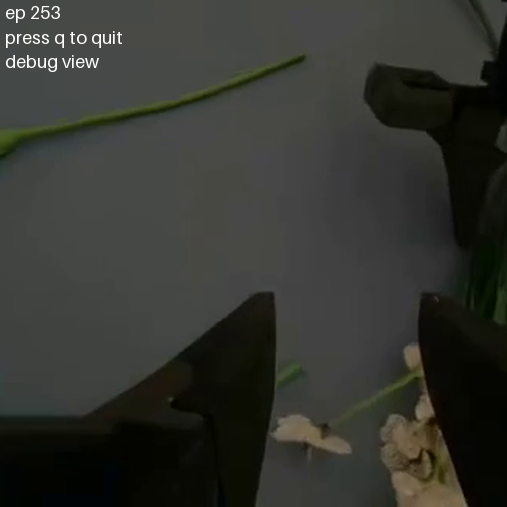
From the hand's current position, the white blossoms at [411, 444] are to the right.
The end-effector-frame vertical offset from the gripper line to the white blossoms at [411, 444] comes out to 121 mm down.
